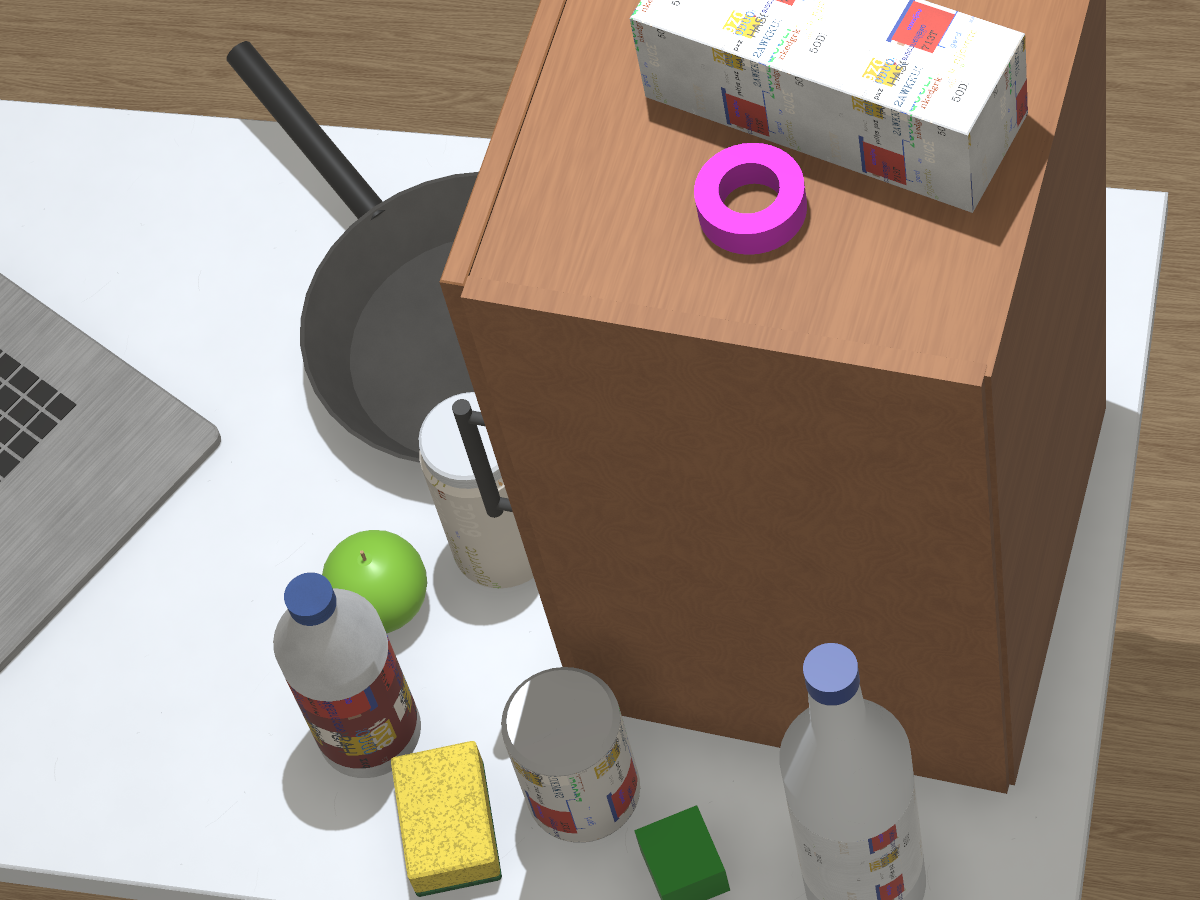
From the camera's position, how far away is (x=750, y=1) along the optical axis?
66.67 inches

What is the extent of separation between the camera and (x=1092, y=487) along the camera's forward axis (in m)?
2.165

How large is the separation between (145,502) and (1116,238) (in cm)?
69.4

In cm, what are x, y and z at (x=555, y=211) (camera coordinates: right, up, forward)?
(-2.4, 12.6, 172.9)

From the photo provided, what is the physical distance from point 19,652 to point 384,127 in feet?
4.052

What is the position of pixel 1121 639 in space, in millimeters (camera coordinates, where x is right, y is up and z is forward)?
(469, -170, 2938)

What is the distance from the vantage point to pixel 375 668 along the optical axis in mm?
2027

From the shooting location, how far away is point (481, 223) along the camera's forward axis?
173.1 cm

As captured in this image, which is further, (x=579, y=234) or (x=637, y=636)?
(x=637, y=636)

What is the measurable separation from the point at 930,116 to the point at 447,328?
27.97 inches

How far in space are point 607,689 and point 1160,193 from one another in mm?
567

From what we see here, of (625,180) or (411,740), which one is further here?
(411,740)

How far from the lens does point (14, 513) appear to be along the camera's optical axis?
2.253 m

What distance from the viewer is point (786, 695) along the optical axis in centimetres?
202.7

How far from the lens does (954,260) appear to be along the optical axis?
1680 millimetres

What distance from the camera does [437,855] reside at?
81.04 inches

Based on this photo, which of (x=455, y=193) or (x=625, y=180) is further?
(x=455, y=193)
